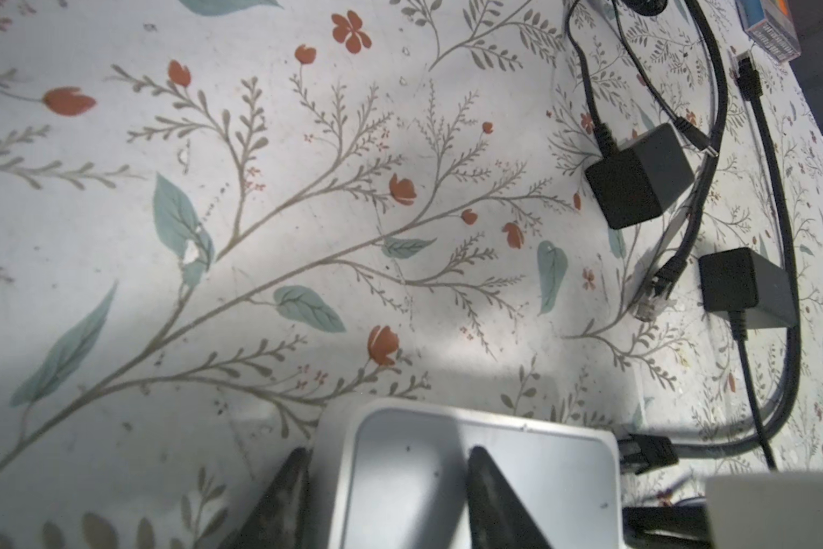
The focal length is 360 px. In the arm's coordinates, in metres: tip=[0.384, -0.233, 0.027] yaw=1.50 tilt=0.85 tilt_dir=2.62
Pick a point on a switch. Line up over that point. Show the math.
Switch: pixel (402, 471)
Spot straight below the gripper: (384, 472)
Gap right in the picture ≈ 0.002 m
Gap up in the picture ≈ 0.001 m
Picture right, in the arm's axes = (cos(yaw), sin(yaw)) = (cos(1.50), sin(1.50)) = (0.071, 0.997)
Picture up, in the arm's axes = (-sin(yaw), cos(yaw)) = (-0.997, 0.071)
Move = gap right × picture right + gap up × picture up = 0.002 × (0.071, 0.997) + 0.001 × (-0.997, 0.071) = (-0.001, 0.002) m
Target = tip + move = (0.384, -0.233) + (-0.001, 0.002) = (0.383, -0.231) m
Length of the move = √((-0.001)² + 0.002²) = 0.002 m
Lined up before the move (within 0.02 m)? 0.002 < 0.02, so yes
